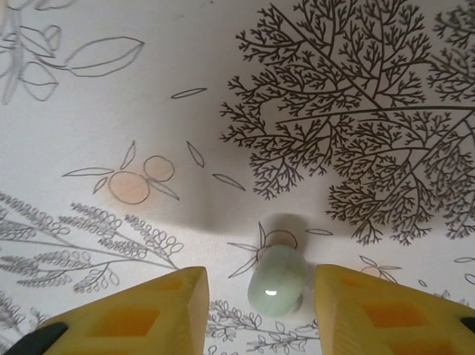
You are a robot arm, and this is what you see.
Input: I need the length of the small pale light-blue rounded earbud. Measure in m. Round it.
Output: Best guess, 0.02 m.
Input: Say the depth of the small pale light-blue rounded earbud. Measure in m. Round it.
Output: Approximately 0.10 m.
Input: Is the small pale light-blue rounded earbud small enough across to fit a 0.029 m opening?
Output: yes
